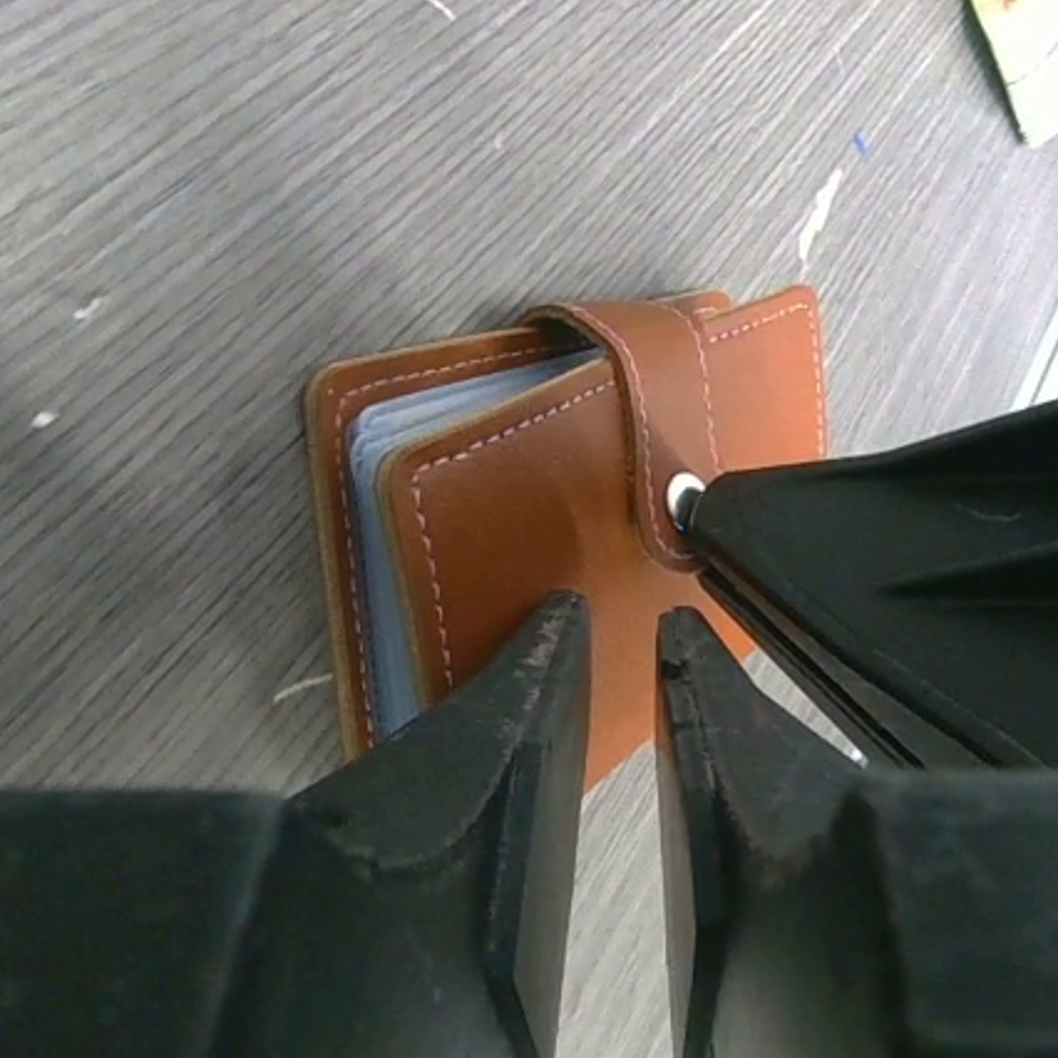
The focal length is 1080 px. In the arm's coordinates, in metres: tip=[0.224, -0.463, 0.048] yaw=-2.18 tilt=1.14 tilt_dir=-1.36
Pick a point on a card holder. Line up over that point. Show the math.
Card holder: pixel (505, 443)
Where the gripper would land: (607, 617)
Offset right in the image ≈ -0.011 m
Offset up in the image ≈ 0.025 m
Image right, in the arm's axes = (cos(yaw), sin(yaw)) = (cos(-2.18), sin(-2.18)) = (-0.572, -0.820)
Image up, in the arm's axes = (-sin(yaw), cos(yaw)) = (0.820, -0.572)
Move = offset right × image right + offset up × image up = -0.011 × (-0.572, -0.820) + 0.025 × (0.820, -0.572) = (0.027, -0.005) m
Target = tip + move = (0.224, -0.463) + (0.027, -0.005) = (0.251, -0.468) m
Length of the move = √(0.027² + (-0.005)²) = 0.027 m
Lined up to begin with (within 0.02 m)? 0.027 ≥ 0.02, so no
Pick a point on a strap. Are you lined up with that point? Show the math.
Strap: pixel (651, 334)
Where the gripper would land: (607, 617)
Offset right in the image ≈ 0.023 m
Offset up in the image ≈ 0.039 m
Image right, in the arm's axes = (cos(yaw), sin(yaw)) = (cos(-2.18), sin(-2.18)) = (-0.572, -0.820)
Image up, in the arm's axes = (-sin(yaw), cos(yaw)) = (0.820, -0.572)
Move = offset right × image right + offset up × image up = 0.023 × (-0.572, -0.820) + 0.039 × (0.820, -0.572) = (0.019, -0.041) m
Target = tip + move = (0.224, -0.463) + (0.019, -0.041) = (0.243, -0.504) m
Length of the move = √(0.019² + (-0.041)²) = 0.045 m
Lined up (within 0.02 m)? 0.045 ≥ 0.02, so no
